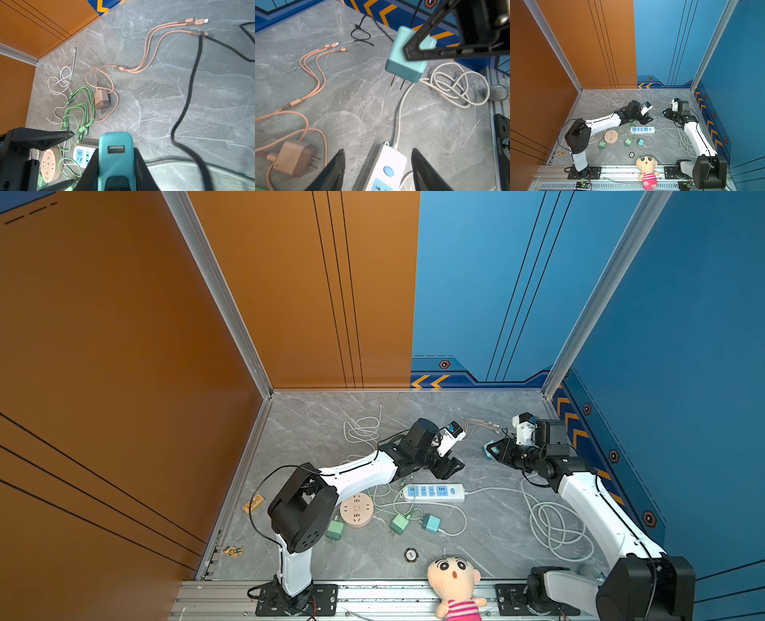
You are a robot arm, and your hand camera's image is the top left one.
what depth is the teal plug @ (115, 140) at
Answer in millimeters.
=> 79 mm
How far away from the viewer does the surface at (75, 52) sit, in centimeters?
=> 46 cm
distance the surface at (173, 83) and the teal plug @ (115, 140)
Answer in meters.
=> 0.21 m
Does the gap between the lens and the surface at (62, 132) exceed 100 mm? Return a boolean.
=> true
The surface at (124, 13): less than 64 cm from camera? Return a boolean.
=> true
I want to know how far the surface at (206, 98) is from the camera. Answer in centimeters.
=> 22 cm
